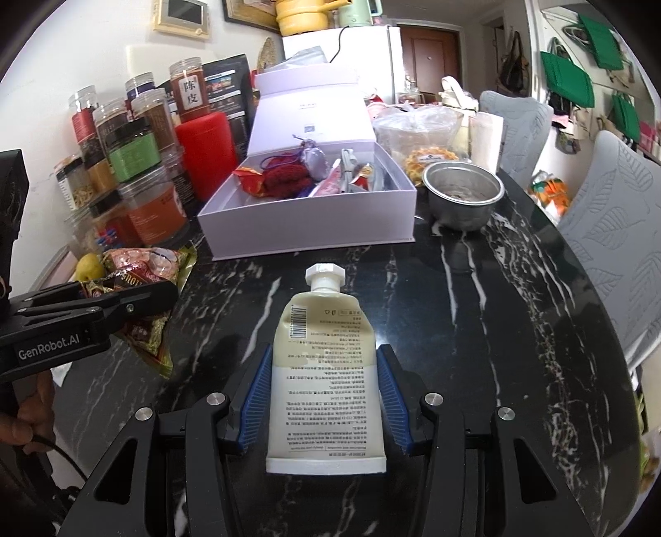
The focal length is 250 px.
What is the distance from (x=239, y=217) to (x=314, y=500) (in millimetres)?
238

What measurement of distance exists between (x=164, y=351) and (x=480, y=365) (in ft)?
0.68

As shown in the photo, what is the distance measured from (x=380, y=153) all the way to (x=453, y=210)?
0.568ft

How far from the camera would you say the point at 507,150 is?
512 mm

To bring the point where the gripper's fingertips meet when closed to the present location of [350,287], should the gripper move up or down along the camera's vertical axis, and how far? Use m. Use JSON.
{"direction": "up", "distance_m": 0.032}

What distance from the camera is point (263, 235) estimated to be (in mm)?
249

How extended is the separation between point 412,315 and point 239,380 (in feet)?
0.47

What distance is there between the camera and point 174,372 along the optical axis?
0.17 m

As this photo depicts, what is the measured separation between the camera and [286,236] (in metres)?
0.25

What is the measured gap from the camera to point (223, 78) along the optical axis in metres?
0.36

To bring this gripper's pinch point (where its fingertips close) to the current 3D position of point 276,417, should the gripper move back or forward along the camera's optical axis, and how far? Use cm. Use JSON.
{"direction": "back", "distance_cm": 3.7}

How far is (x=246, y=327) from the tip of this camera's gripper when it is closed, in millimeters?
93

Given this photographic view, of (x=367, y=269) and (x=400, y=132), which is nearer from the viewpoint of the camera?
(x=367, y=269)

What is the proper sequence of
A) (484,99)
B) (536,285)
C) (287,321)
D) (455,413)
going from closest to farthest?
(455,413) < (287,321) < (536,285) < (484,99)

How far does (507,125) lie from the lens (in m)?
0.53

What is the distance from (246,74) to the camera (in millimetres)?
369

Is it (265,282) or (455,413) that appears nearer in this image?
(455,413)

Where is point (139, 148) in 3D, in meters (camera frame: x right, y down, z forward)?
(-0.235, -0.170, 0.226)

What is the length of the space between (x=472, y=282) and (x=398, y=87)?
1.05 m

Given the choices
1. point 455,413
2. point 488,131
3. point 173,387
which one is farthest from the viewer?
point 488,131

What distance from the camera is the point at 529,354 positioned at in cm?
14.2

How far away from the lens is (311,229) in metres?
0.24

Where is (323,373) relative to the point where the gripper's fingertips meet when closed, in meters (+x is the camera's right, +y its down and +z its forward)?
(-0.002, 0.003, -0.024)

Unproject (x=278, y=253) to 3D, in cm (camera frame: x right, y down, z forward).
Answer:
(-4.9, -3.1, 26.3)

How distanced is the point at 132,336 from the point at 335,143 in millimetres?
392

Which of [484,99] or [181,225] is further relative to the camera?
[484,99]

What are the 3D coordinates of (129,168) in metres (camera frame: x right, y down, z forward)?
(-0.250, -0.146, 0.230)
